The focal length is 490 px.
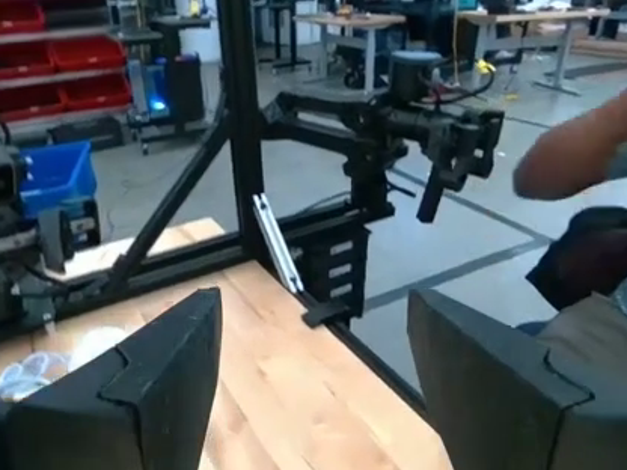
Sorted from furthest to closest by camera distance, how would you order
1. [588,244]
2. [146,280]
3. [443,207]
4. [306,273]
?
[443,207], [588,244], [306,273], [146,280]

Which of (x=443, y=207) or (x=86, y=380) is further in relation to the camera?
(x=443, y=207)

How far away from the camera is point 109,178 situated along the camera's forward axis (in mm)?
3311

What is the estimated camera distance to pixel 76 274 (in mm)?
705

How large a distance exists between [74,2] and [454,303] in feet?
15.359

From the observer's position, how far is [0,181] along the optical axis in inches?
16.75

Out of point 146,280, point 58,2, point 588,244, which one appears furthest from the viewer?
point 58,2

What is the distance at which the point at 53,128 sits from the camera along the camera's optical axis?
385.7 centimetres

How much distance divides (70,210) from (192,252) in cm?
29.6

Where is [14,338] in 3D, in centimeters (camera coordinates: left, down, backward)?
(38.1, 13.2, -59.0)

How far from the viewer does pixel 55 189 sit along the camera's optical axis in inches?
66.33

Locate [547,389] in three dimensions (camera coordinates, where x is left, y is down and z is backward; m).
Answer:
(-0.029, 0.020, -0.064)

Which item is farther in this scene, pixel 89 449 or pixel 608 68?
pixel 608 68

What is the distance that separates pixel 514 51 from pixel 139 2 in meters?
4.254

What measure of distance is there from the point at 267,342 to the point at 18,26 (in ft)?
13.854

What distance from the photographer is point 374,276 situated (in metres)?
2.285

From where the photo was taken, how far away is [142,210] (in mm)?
2842

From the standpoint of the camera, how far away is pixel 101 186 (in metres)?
3.177

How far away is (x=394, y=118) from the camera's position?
0.781 meters

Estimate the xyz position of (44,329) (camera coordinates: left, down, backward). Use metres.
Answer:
(0.351, 0.123, -0.607)

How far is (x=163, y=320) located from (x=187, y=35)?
4619mm

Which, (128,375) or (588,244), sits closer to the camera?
(128,375)

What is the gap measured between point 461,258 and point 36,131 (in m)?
3.439
